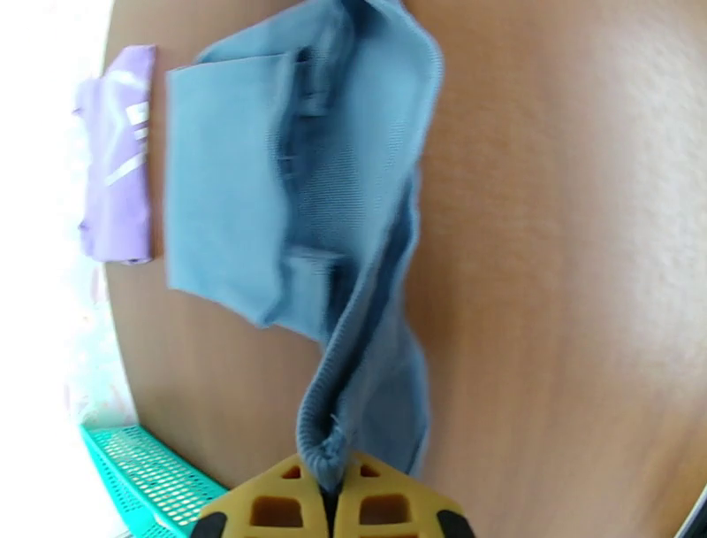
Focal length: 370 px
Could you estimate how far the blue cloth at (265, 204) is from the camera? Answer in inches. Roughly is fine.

roughly 9 in

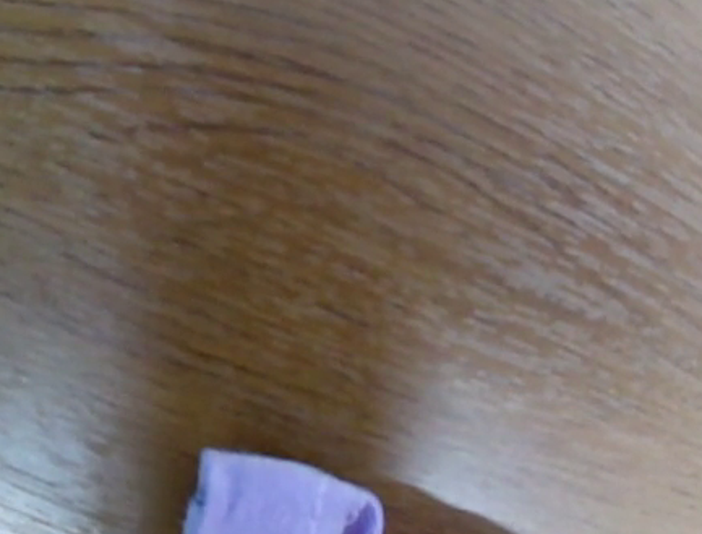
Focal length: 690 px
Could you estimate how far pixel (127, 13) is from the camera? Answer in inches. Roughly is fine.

roughly 3 in

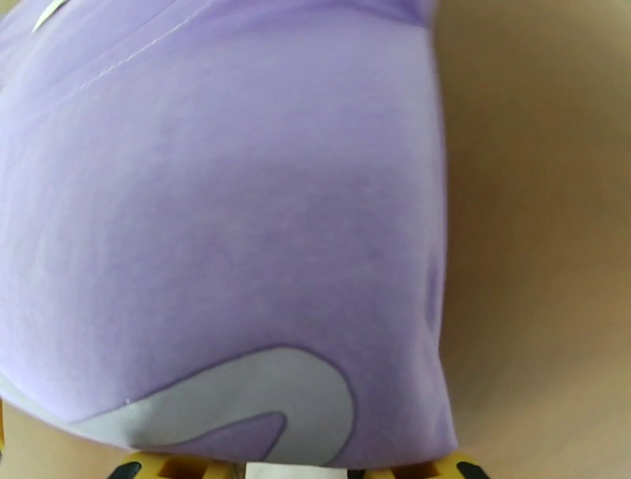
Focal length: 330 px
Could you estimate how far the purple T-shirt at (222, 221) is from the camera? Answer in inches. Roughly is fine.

roughly 4 in

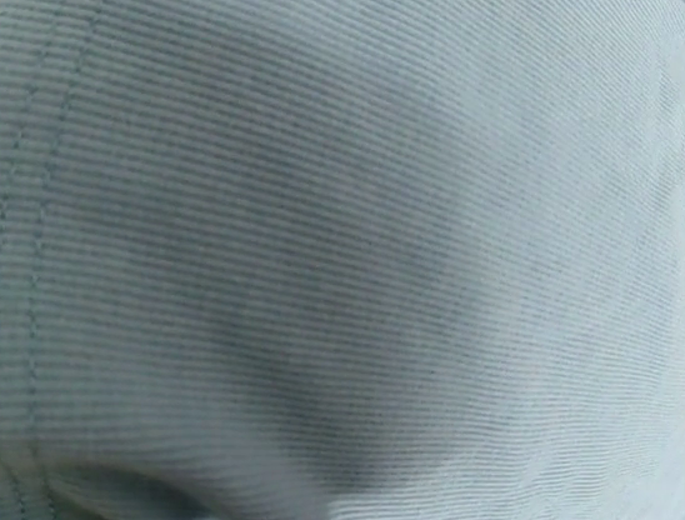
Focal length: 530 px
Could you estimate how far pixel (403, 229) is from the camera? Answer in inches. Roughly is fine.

roughly 4 in

